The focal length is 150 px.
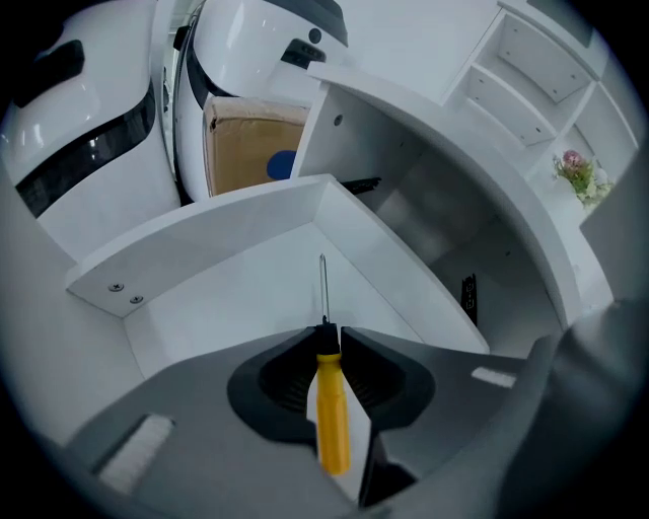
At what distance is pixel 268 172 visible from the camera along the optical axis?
0.850ft

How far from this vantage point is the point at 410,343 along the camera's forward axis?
2.53 inches

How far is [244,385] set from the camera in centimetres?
3.7

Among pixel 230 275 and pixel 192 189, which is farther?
pixel 192 189

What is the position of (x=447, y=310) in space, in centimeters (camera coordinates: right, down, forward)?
(14.9, 6.7, 15.5)

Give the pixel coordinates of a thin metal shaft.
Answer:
(322,289)

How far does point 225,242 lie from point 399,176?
1.797 feet

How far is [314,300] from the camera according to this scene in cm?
18.0

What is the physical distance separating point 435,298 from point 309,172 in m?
0.229

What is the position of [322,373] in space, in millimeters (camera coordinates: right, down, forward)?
(-3, 82, 92)

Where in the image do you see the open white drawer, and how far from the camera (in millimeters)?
[233, 293], 149 millimeters

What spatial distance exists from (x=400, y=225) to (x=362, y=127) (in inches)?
19.25

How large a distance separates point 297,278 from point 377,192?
0.399 metres

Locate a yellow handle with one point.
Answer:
(332, 415)

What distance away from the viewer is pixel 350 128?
0.550ft

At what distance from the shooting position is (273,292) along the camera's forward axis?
6.57 inches

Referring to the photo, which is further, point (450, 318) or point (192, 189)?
point (192, 189)

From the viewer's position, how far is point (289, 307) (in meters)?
0.165

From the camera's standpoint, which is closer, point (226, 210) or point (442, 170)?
point (226, 210)

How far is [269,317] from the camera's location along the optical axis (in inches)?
5.94
